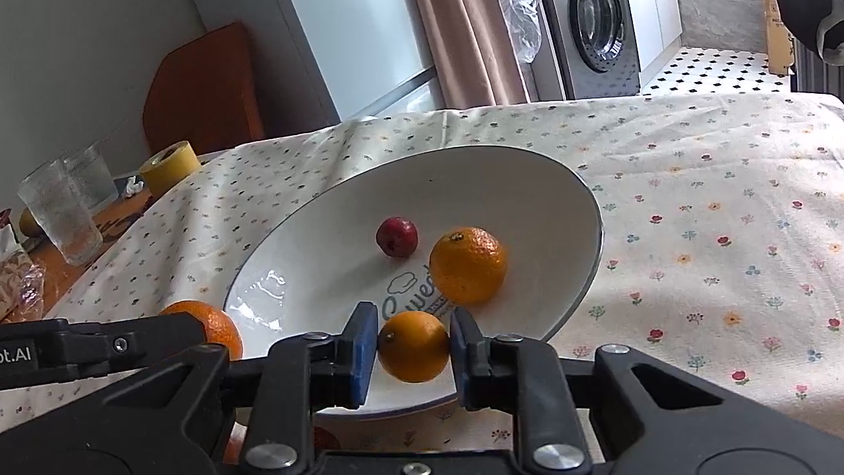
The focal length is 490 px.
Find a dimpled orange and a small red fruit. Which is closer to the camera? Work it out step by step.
Dimpled orange: at (469, 266), depth ≈ 23.4 cm
Small red fruit: at (397, 236), depth ≈ 28.9 cm
Comparison: 23.4 < 28.9
Closer: dimpled orange
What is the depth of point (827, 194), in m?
0.211
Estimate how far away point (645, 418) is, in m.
0.061
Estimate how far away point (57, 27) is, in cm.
101.8
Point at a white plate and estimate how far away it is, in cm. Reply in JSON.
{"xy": [540, 185], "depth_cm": 27.0}
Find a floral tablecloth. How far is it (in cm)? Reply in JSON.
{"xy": [763, 238], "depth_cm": 20.9}
